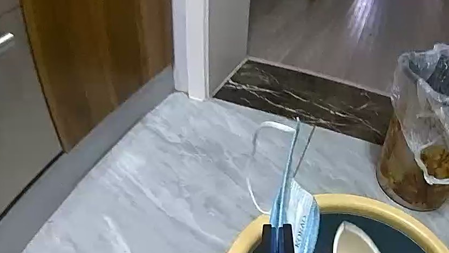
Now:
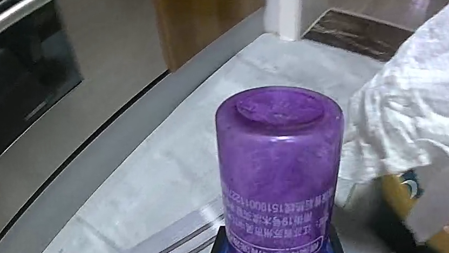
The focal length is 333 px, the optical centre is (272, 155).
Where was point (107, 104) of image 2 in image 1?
[1, 195]
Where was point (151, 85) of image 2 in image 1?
[46, 168]
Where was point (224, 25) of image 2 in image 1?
[123, 93]
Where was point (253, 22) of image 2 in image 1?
[159, 83]
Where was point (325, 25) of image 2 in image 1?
[239, 79]
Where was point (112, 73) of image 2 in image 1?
[2, 164]
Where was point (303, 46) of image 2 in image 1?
[212, 107]
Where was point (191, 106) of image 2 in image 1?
[91, 183]
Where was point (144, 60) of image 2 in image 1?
[35, 145]
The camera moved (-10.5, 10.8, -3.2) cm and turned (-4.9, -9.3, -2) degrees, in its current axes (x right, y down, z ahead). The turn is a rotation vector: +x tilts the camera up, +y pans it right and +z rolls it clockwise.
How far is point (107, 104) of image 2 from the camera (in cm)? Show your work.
In image 1: (1, 195)
Lens distortion: too large to triangulate
Estimated depth ≈ 55.6 cm
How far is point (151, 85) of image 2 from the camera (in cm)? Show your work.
In image 1: (46, 168)
Lens distortion: too large to triangulate
Estimated depth ≈ 65.3 cm
